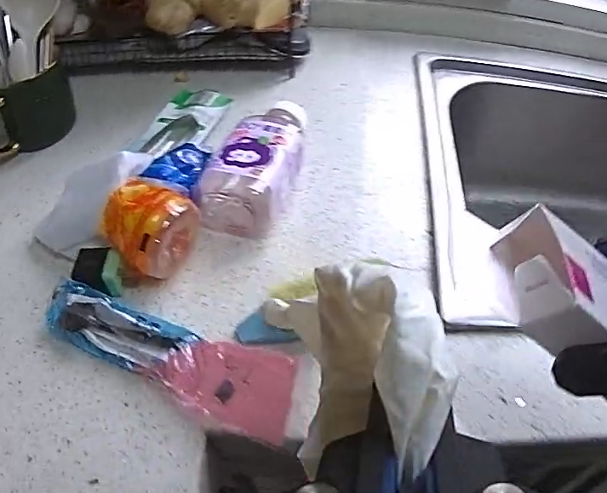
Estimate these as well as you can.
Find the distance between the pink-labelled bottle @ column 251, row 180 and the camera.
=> around 39.2 centimetres
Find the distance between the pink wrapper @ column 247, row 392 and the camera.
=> around 32.5 centimetres
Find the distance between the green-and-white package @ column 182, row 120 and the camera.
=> around 50.4 centimetres
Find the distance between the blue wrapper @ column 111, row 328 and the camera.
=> around 34.7 centimetres
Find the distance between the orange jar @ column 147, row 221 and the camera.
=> around 35.0 centimetres
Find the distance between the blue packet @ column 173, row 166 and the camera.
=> around 42.5 centimetres
